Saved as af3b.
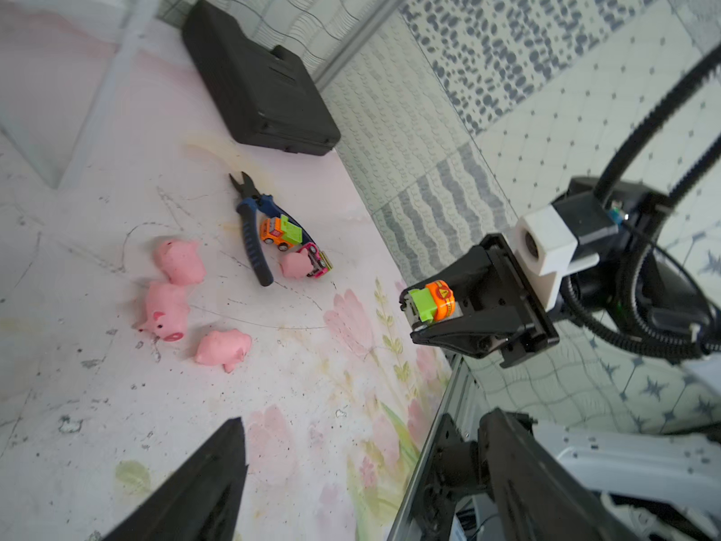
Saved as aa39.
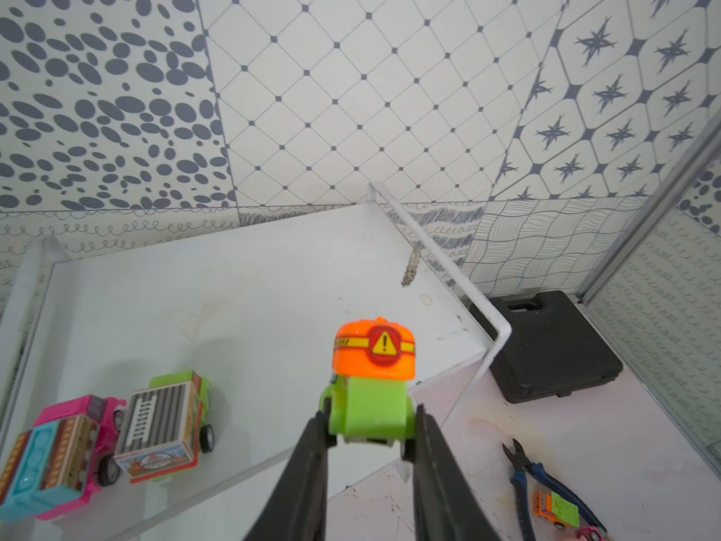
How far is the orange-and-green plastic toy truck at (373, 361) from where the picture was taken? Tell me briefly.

It's 3.4 in away.

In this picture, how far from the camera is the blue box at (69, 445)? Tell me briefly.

Its depth is about 5.3 in.

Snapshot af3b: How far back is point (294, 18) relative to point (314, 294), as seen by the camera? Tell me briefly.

Something like 5.7 in.

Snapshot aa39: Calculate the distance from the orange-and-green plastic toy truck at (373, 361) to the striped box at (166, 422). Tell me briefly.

I'd say 4.4 in.

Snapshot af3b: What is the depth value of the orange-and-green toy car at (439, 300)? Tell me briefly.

It's 9.1 in away.

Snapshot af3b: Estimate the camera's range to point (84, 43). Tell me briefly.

13.1 in or so.

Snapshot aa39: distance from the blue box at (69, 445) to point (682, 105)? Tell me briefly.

31.7 in

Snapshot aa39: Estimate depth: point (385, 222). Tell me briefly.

Somewhere near 12.8 in.

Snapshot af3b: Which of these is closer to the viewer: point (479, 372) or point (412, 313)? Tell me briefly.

That would be point (412, 313).

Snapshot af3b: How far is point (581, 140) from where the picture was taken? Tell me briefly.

Roughly 21.8 in.

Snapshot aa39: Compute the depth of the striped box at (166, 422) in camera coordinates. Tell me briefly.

The camera is 5.5 in from the striped box at (166, 422).

